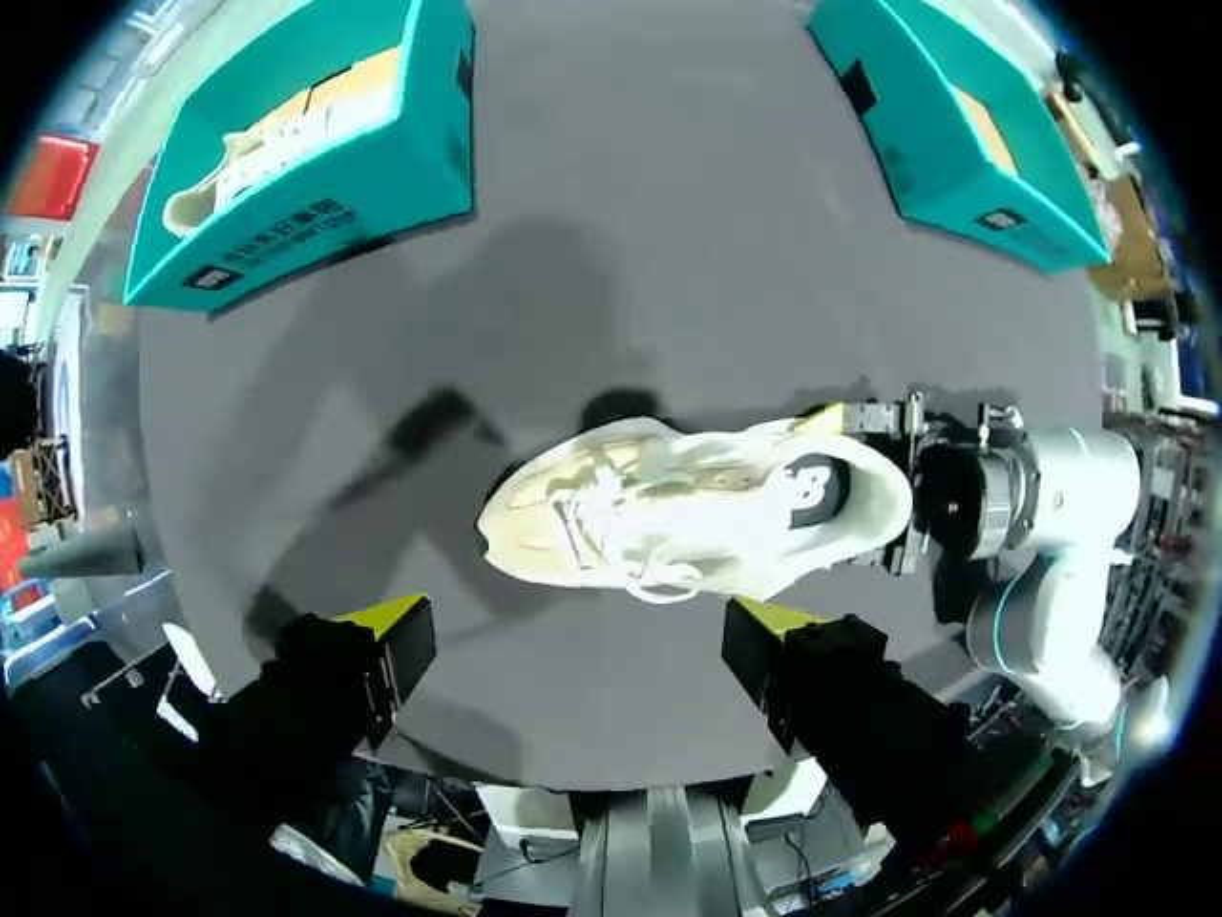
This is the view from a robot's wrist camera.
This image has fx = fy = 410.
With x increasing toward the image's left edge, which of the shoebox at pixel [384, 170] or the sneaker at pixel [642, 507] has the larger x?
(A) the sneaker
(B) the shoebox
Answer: B
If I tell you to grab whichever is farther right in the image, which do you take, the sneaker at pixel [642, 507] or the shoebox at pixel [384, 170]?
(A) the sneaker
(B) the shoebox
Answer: A
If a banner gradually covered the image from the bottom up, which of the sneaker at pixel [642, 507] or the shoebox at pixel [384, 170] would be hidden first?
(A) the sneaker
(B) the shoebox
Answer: A
